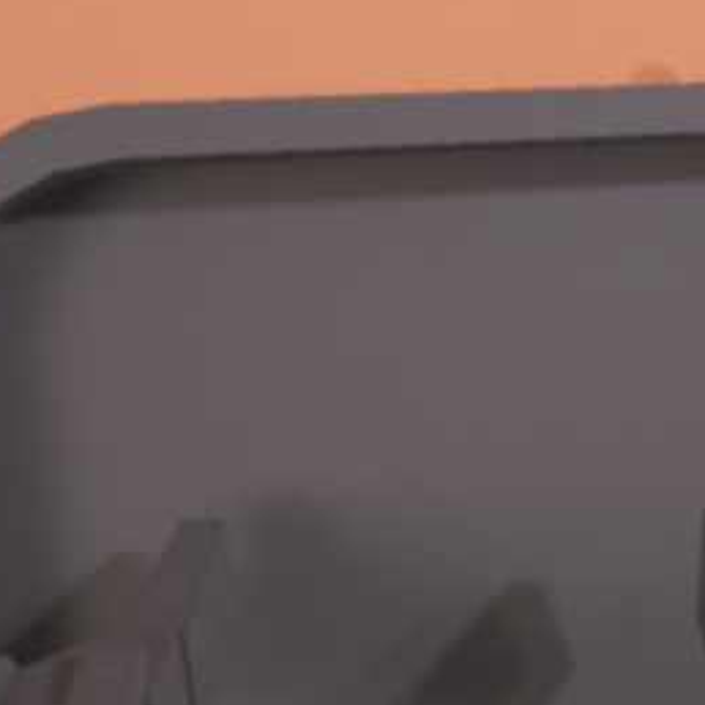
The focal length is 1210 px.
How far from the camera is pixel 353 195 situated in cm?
17.2

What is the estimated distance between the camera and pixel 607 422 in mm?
180

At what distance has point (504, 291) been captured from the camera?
0.578 ft

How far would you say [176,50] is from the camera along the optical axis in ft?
0.558

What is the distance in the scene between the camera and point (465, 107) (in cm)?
15.8

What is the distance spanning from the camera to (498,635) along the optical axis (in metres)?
0.179

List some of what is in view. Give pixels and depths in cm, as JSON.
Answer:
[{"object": "tray", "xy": [523, 523], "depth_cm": 17.9}]

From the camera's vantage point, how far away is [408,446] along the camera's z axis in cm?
17.5

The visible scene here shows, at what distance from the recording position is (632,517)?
181mm
